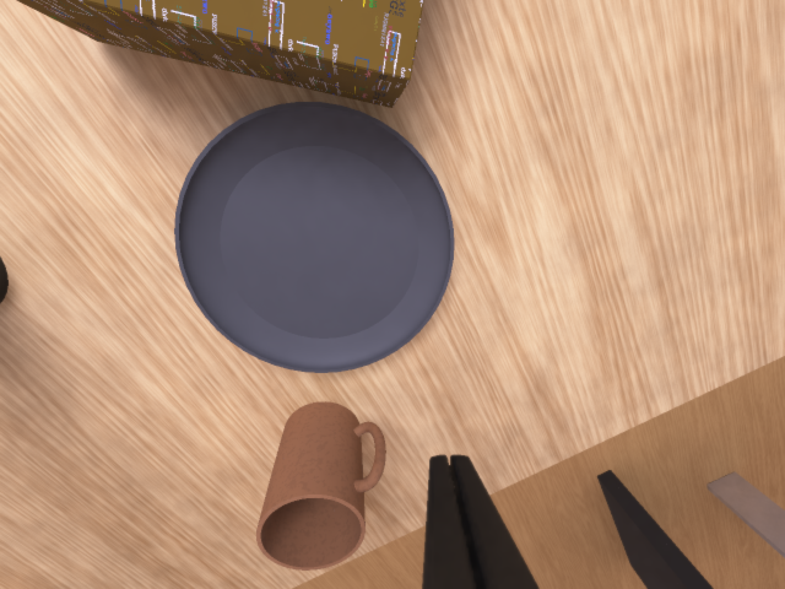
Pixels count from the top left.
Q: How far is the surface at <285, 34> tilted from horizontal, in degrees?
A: about 0 degrees
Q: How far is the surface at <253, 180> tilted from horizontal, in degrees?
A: about 0 degrees
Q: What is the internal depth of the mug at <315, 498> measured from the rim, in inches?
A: about 4 inches
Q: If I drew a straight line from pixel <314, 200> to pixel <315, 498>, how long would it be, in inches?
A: about 11 inches
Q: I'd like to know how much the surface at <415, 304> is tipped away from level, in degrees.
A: about 24 degrees
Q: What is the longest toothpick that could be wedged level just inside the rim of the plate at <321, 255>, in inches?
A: about 9 inches
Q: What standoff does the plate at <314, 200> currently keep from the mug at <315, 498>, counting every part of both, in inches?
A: about 2 inches
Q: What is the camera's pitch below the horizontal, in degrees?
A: about 69 degrees
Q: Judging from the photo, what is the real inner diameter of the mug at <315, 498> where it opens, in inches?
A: about 3 inches
